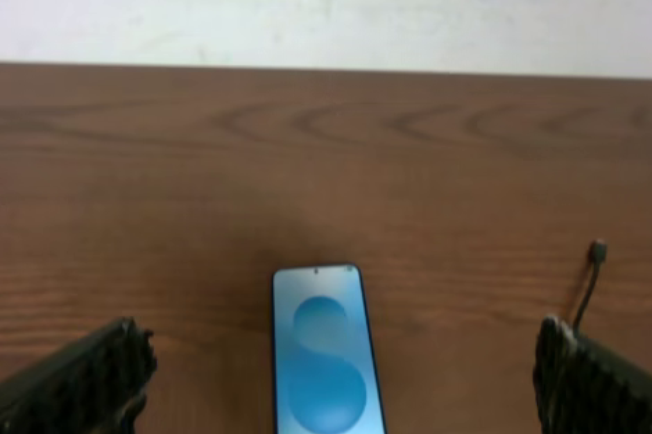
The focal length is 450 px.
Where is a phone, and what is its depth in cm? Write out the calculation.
Location: (323, 357)
Opposite edges: (273, 353), (372, 351)
Apparent size = √((372 - 273)² + (353 - 351)²) = 99 px
Actual size ≈ 7.4 cm
Depth = focal length × actual size / apparent size = 450 × 7.4 / 99 = 33.6 cm
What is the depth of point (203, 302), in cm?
35.9
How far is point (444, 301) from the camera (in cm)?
38.6
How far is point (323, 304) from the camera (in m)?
0.362
